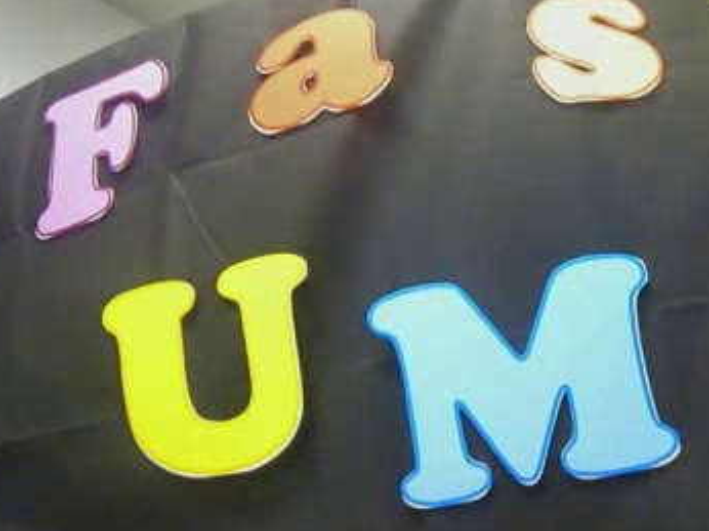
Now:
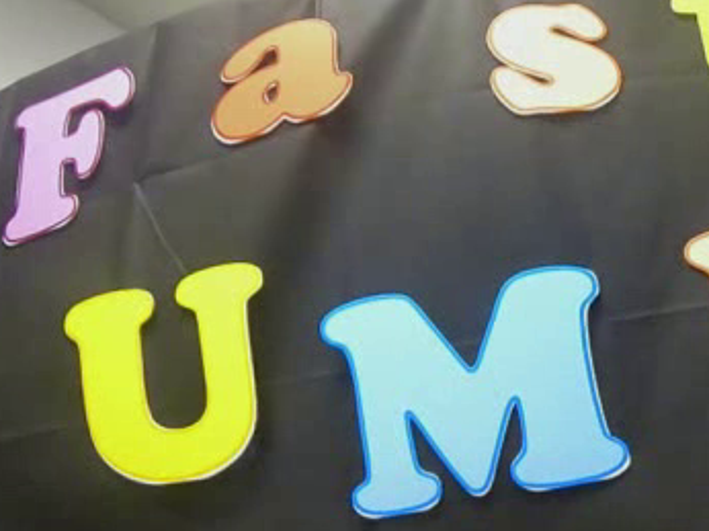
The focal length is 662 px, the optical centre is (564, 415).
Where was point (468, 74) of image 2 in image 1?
[508, 63]
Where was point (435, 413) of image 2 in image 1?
[485, 402]
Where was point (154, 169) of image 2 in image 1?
[190, 160]
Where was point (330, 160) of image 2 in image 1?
[373, 150]
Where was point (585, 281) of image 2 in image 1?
[633, 269]
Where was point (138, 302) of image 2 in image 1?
[178, 294]
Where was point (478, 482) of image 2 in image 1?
[528, 472]
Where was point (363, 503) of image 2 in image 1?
[412, 494]
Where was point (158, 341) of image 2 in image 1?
[200, 333]
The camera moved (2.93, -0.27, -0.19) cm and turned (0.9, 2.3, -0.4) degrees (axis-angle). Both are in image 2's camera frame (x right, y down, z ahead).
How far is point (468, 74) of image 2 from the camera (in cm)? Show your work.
Same point in image 1: (508, 63)
Lens distortion: too large to triangulate
Depth ≈ 83.0 cm
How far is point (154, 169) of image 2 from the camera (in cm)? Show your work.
Same point in image 1: (190, 160)
Lens distortion: too large to triangulate
Depth ≈ 78.8 cm
